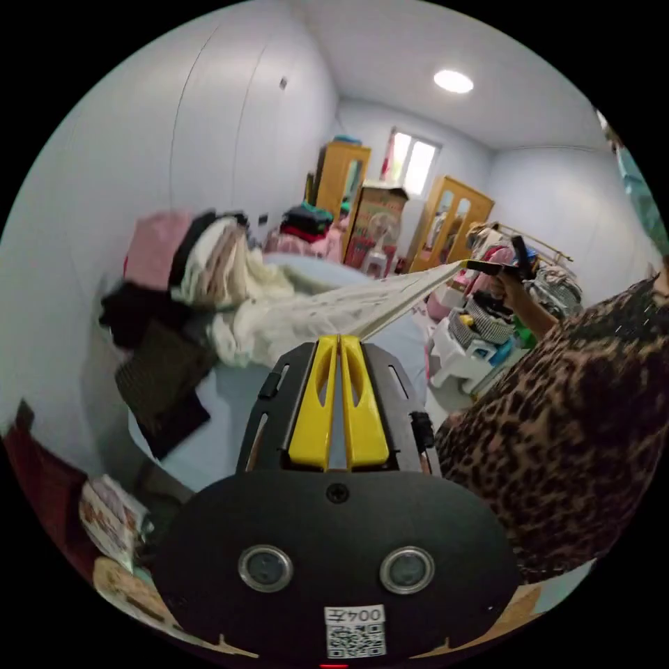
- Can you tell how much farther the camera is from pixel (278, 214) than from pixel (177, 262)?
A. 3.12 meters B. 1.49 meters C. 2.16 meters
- B. 1.49 meters
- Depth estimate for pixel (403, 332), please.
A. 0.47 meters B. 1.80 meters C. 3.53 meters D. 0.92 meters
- D. 0.92 meters
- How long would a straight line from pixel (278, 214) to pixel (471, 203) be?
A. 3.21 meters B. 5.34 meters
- A. 3.21 meters
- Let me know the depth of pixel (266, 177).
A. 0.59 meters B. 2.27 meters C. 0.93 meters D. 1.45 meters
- D. 1.45 meters
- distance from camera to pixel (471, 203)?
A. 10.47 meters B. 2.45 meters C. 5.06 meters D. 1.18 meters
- B. 2.45 meters
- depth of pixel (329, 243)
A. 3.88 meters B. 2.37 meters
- B. 2.37 meters
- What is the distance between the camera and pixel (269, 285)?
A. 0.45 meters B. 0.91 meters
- B. 0.91 meters
